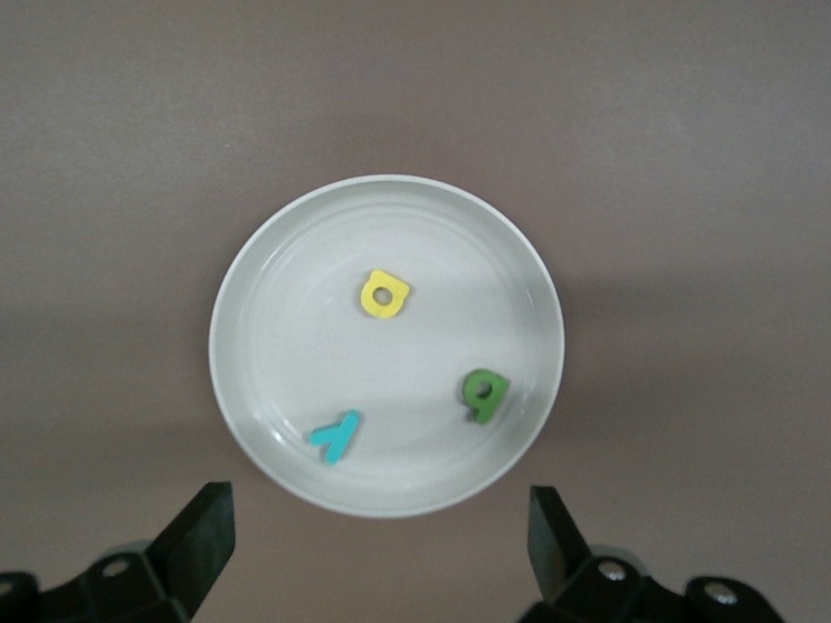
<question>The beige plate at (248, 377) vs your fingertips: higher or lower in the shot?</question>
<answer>Higher.</answer>
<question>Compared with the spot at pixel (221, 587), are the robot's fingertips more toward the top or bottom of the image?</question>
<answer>Top.</answer>
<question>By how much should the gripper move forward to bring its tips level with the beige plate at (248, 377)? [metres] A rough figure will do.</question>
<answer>0.13 metres.</answer>
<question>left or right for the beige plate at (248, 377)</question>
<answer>Left.</answer>
